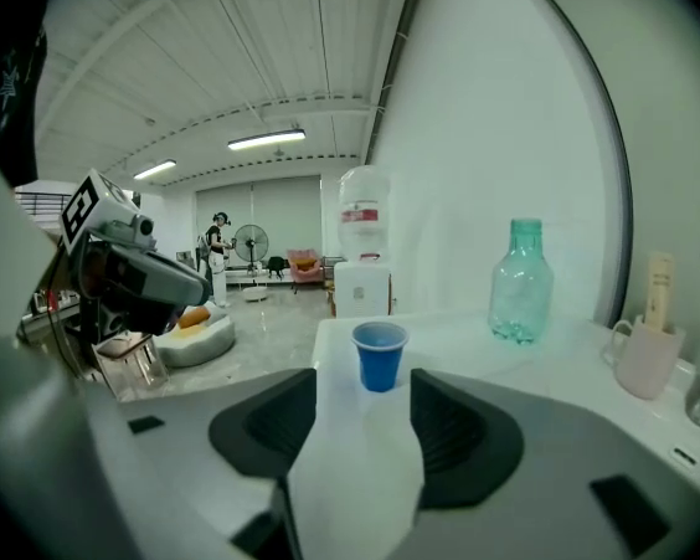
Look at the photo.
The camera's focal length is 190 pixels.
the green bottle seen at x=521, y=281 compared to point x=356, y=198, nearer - The green bottle seen at x=521, y=281
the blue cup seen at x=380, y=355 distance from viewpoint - 0.7 feet
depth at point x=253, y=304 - 10.0 feet
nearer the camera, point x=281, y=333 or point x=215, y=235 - Point x=281, y=333
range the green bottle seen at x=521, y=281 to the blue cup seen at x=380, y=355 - 1.0 feet
